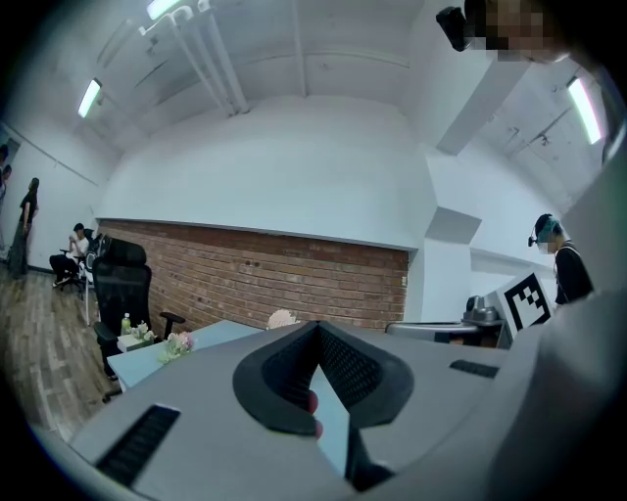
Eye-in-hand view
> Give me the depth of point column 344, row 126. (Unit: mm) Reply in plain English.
The distance between the lens and point column 344, row 126 is 1063 mm.
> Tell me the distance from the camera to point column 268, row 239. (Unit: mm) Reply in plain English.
Point column 268, row 239 has a depth from the camera of 1026 mm.
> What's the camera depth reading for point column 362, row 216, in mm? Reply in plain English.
Point column 362, row 216 sits 887 mm from the camera.
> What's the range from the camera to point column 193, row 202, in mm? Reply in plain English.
The picture puts point column 193, row 202 at a depth of 984 mm.
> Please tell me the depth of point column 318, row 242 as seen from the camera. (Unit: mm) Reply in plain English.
From where the picture was taken, point column 318, row 242 is about 1006 mm away.
